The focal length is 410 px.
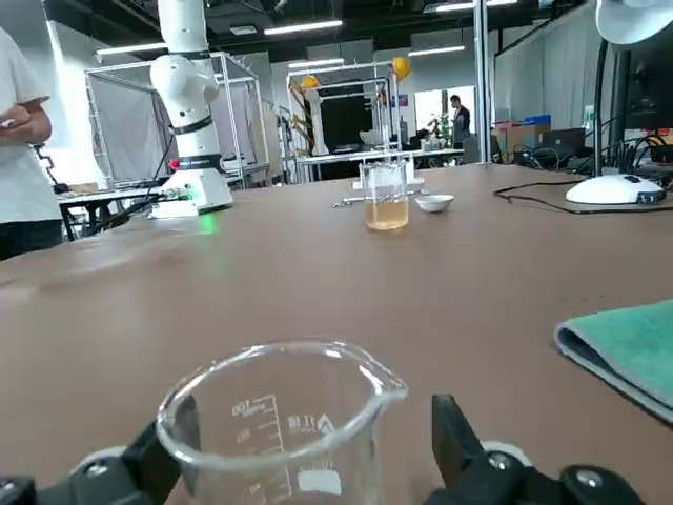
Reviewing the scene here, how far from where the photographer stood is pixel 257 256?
56.3cm

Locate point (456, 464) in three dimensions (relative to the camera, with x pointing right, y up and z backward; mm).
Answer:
(35, -62, -120)

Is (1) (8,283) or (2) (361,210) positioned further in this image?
(2) (361,210)

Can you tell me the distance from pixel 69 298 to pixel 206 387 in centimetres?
39.0

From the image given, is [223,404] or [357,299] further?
[357,299]

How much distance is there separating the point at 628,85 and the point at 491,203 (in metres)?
0.864

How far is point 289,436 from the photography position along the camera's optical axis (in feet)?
0.570

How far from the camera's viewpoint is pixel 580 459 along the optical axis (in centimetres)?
16.4

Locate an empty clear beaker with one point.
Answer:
(280, 417)

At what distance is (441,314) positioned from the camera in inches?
12.42

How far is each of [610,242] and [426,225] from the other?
25.5 centimetres

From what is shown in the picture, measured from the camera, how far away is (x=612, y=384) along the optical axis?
0.684 feet

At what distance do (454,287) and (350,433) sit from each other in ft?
0.873

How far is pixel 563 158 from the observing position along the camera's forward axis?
1276 mm

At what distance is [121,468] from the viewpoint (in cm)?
10.6

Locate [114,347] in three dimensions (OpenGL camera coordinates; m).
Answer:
(-0.175, -0.073, -0.317)

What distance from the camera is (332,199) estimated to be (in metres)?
1.111

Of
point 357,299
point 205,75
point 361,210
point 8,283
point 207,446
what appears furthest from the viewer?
point 205,75
